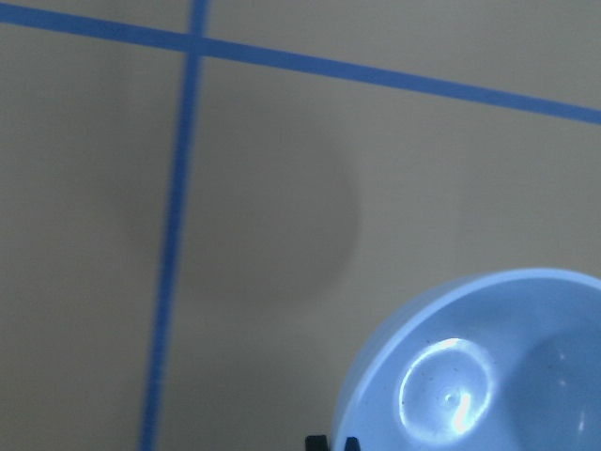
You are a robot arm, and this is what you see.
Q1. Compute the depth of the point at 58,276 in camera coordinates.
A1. 25.9 cm

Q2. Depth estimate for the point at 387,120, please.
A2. 28.5 cm

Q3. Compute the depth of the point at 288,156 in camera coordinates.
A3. 27.6 cm

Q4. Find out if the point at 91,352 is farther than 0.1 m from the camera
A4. yes

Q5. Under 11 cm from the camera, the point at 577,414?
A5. no

